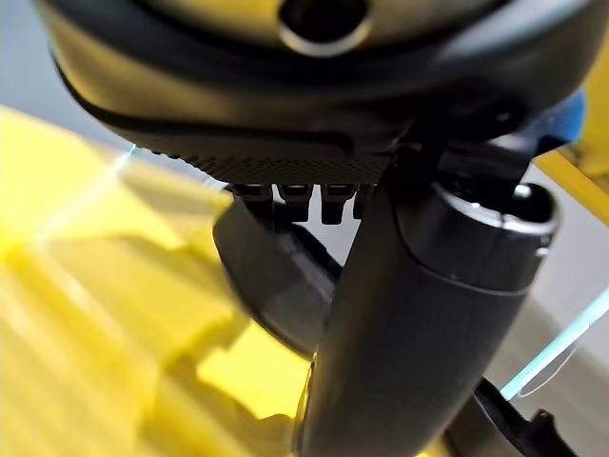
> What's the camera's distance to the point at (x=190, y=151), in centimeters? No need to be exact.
7 cm
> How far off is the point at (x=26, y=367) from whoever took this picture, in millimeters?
103 mm
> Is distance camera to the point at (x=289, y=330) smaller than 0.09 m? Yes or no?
no
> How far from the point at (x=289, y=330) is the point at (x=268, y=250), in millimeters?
50 mm
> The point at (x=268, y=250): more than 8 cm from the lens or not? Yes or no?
yes
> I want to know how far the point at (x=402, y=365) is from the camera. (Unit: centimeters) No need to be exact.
7 cm
